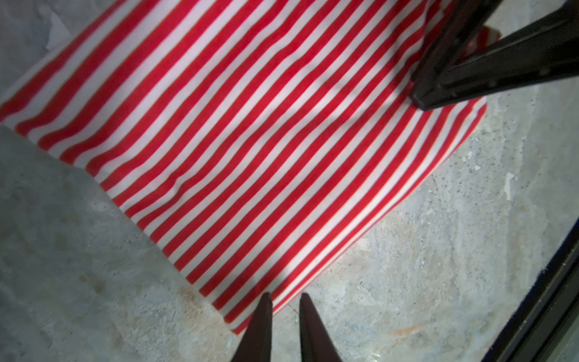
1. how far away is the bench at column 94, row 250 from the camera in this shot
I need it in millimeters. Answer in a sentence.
The bench at column 94, row 250 is at a depth of 133 mm.
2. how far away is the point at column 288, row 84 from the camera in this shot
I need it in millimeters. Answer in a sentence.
The point at column 288, row 84 is at a depth of 109 mm.
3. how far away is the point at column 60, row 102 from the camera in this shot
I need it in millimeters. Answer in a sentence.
The point at column 60, row 102 is at a depth of 96 mm.
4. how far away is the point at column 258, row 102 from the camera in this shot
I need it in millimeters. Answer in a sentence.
The point at column 258, row 102 is at a depth of 109 mm.
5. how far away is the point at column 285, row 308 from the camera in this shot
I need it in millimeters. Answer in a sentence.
The point at column 285, row 308 is at a depth of 158 mm.
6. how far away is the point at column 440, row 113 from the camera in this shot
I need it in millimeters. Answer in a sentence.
The point at column 440, row 113 is at a depth of 123 mm.
